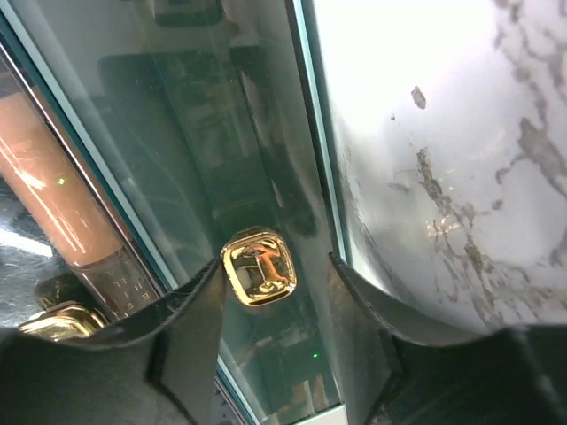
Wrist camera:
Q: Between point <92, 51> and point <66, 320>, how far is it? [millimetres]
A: Straight line: 94 mm.
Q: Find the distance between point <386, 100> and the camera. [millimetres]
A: Roughly 84 mm.
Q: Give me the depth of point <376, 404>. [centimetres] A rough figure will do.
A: Looks like 7 cm.
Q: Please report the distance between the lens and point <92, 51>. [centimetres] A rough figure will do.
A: Around 10 cm.
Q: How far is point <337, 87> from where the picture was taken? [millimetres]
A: 112 mm from the camera.
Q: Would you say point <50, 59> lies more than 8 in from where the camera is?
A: no
